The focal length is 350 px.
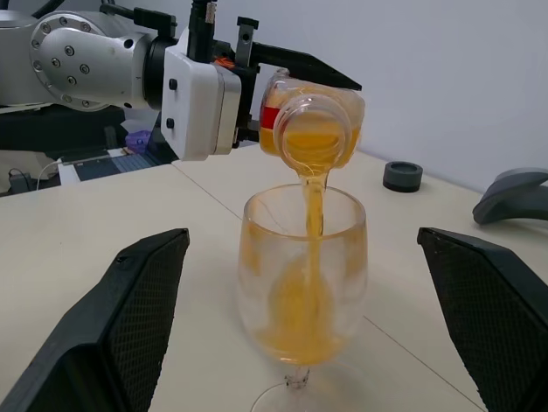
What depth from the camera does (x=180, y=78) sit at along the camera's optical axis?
0.179 m

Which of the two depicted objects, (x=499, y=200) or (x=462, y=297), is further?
(x=499, y=200)

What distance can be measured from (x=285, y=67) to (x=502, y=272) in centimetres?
17.4

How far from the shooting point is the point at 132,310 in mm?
64

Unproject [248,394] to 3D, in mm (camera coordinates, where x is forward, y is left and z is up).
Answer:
(254, 19, -141)

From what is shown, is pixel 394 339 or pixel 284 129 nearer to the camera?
pixel 284 129

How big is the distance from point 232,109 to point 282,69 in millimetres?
44

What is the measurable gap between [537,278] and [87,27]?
0.248 meters

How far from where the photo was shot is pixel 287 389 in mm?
260

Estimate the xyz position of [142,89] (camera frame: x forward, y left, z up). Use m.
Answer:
(0.221, 0.085, 0.076)

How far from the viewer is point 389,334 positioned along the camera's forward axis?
0.318 meters

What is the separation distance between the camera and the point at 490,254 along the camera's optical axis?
74 mm

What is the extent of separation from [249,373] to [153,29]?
258 millimetres

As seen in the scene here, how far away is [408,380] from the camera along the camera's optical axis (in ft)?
0.902

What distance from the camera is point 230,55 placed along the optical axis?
20.9 centimetres

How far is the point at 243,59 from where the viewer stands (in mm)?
201

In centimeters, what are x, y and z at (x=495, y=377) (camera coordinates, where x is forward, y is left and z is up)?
(6.9, -4.5, -3.5)

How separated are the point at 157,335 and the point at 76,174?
0.918m

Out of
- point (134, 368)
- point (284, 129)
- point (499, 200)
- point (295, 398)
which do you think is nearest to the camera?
point (134, 368)

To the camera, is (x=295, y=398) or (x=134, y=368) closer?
(x=134, y=368)

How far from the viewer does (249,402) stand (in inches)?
9.79

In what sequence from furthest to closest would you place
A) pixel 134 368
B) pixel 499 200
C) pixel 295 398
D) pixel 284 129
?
pixel 499 200 > pixel 295 398 > pixel 284 129 > pixel 134 368
